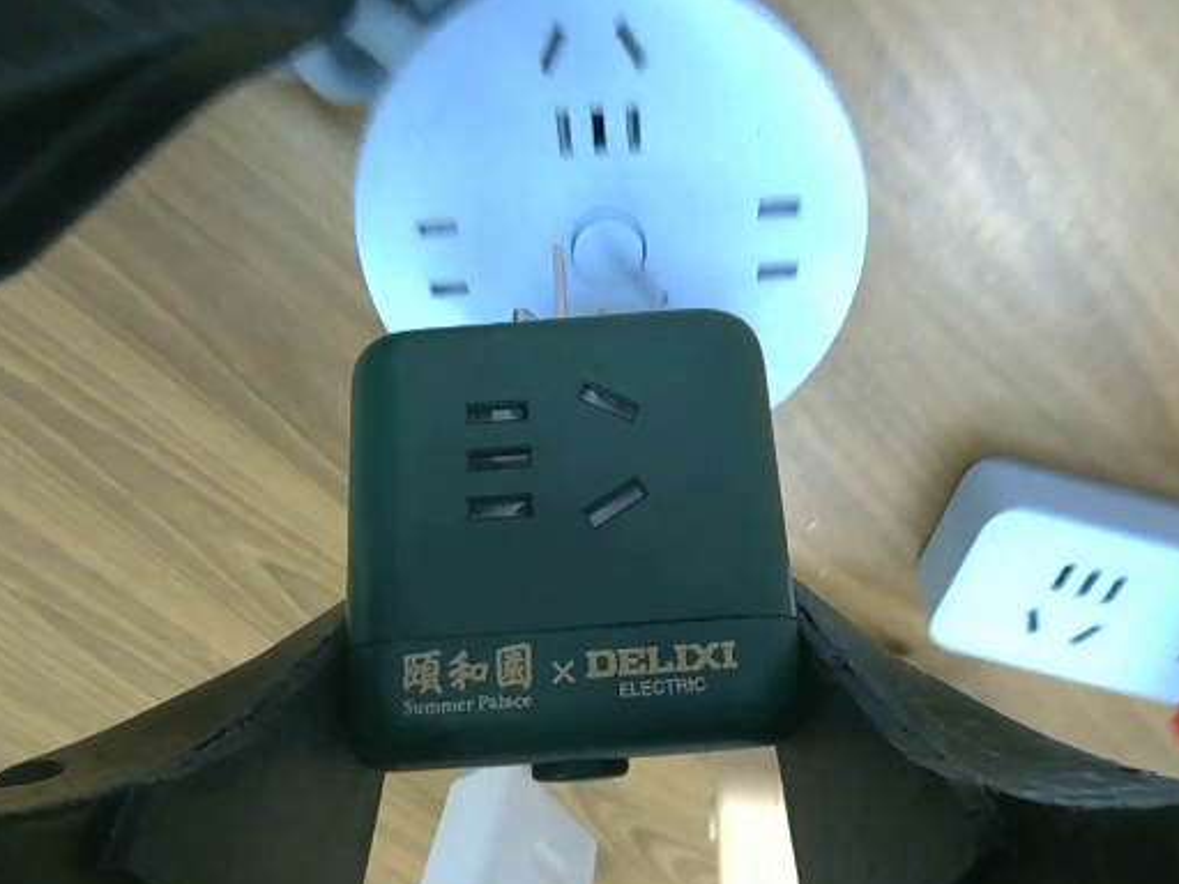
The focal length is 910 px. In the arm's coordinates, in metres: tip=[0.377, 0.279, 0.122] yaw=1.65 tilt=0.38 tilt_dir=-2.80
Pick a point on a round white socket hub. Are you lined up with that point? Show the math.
Round white socket hub: at (615, 111)
Spot straight below the gripper: (585, 599)
Offset right in the picture ≈ 0.000 m
Offset up in the picture ≈ 0.069 m
Picture right, in the arm's axes = (cos(yaw), sin(yaw)) = (cos(1.65), sin(1.65)) = (-0.079, 0.997)
Picture up, in the arm's axes = (-sin(yaw), cos(yaw)) = (-0.997, -0.079)
Move = offset right × picture right + offset up × picture up = 0.000 × (-0.079, 0.997) + 0.069 × (-0.997, -0.079) = (-0.069, -0.005) m
Target = tip + move = (0.377, 0.279) + (-0.069, -0.005) = (0.308, 0.274) m
Distance to move = √((-0.069)² + (-0.005)²) = 0.069 m
Lined up (within 0.02 m)? 0.069 ≥ 0.02, so no
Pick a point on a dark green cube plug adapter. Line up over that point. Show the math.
Dark green cube plug adapter: at (569, 588)
Spot straight below the gripper: (585, 599)
Offset right in the picture ≈ 0.003 m
Offset up in the picture ≈ 0.025 m
Picture right, in the arm's axes = (cos(yaw), sin(yaw)) = (cos(1.65), sin(1.65)) = (-0.079, 0.997)
Picture up, in the arm's axes = (-sin(yaw), cos(yaw)) = (-0.997, -0.079)
Move = offset right × picture right + offset up × picture up = 0.003 × (-0.079, 0.997) + 0.025 × (-0.997, -0.079) = (-0.025, 0.001) m
Target = tip + move = (0.377, 0.279) + (-0.025, 0.001) = (0.352, 0.280) m
Distance to move = √((-0.025)² + 0.001²) = 0.025 m
Lined up already (within 0.02 m)? 0.025 ≥ 0.02, so no
